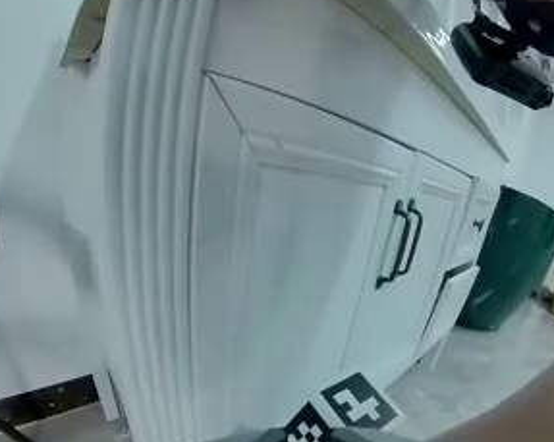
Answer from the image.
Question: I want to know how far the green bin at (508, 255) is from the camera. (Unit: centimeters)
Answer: 97.9 centimeters

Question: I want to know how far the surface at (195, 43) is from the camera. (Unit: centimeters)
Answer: 16.9 centimeters

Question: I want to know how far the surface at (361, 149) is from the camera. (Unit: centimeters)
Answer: 29.6 centimeters

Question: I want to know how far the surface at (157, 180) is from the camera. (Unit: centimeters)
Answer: 17.6 centimeters

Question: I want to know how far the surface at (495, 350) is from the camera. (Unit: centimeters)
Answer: 102.3 centimeters

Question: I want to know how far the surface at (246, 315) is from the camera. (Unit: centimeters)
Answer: 24.6 centimeters

